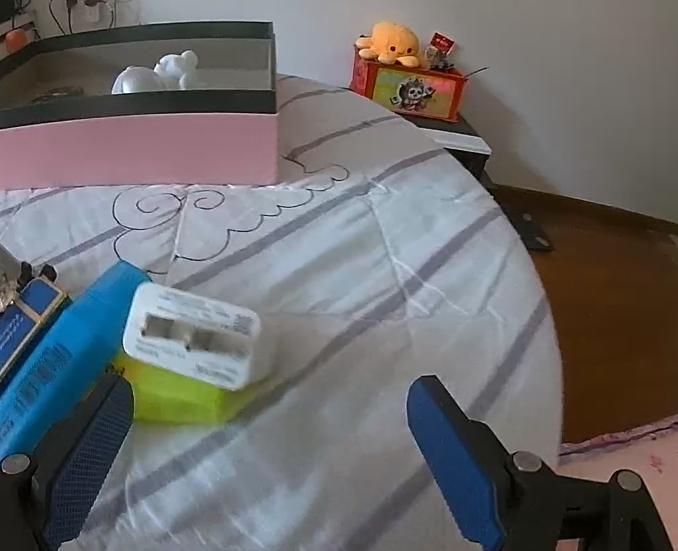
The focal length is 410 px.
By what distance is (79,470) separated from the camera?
67 mm

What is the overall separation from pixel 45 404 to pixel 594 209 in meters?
2.238

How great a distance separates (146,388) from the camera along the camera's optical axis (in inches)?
4.64

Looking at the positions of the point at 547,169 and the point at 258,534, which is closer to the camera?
the point at 258,534

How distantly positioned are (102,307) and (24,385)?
0.128ft

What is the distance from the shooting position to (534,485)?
2.70 inches

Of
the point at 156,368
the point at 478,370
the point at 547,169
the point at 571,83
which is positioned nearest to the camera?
the point at 156,368

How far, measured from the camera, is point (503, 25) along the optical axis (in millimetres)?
1149

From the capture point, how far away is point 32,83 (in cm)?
30.8

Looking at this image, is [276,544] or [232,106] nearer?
[276,544]

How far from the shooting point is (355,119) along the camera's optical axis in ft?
1.035

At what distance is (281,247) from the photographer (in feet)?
0.633

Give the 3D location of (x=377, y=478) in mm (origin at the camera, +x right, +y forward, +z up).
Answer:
(15, 121, -65)

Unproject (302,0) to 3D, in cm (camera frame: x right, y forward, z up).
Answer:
(-7.4, 103.9, 84.0)

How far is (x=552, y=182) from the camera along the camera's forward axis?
1.649 metres

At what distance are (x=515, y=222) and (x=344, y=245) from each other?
1.548 meters

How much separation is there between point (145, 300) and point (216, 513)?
68mm

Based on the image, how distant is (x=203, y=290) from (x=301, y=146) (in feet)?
0.474

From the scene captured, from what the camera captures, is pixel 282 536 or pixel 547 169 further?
pixel 547 169

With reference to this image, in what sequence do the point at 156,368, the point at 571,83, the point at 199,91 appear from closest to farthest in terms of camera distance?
the point at 156,368 → the point at 199,91 → the point at 571,83

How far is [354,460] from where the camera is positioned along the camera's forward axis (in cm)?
12.4

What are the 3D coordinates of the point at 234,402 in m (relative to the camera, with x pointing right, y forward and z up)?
(-0.035, 0.132, -0.044)

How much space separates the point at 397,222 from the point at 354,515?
0.153 metres
